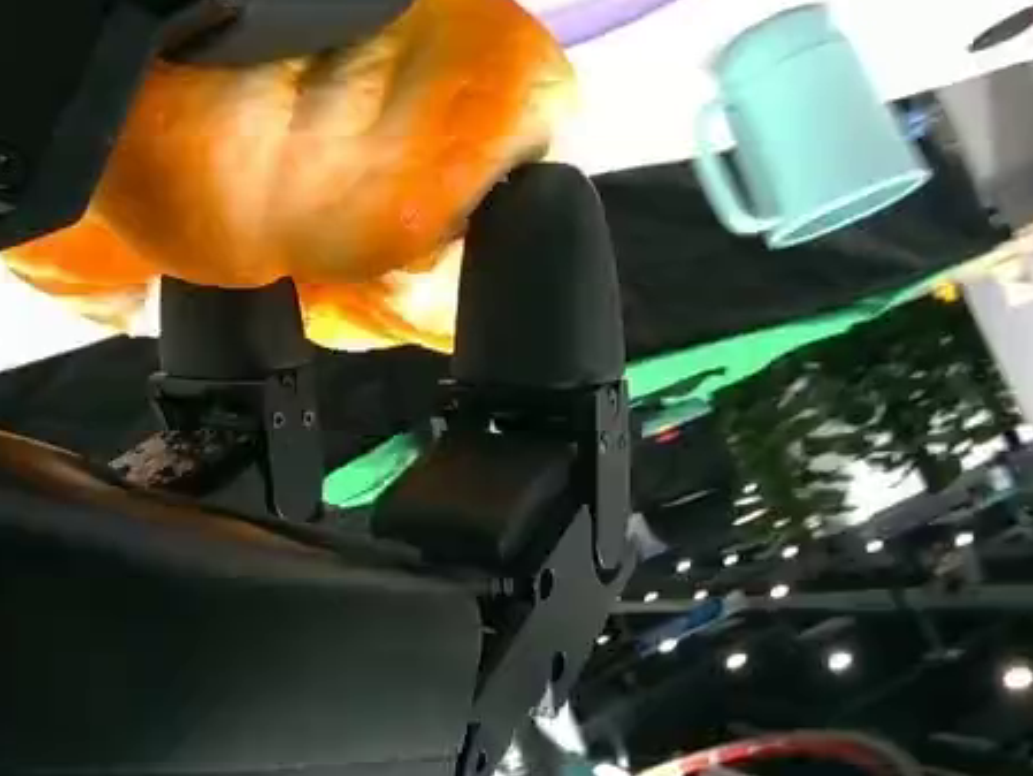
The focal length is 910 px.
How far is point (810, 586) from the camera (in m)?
4.810
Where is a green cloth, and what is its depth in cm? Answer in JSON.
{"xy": [656, 369], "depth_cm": 94.0}
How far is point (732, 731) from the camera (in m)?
4.867
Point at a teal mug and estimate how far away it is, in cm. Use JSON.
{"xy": [829, 160], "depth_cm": 40.4}
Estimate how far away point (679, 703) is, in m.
5.043
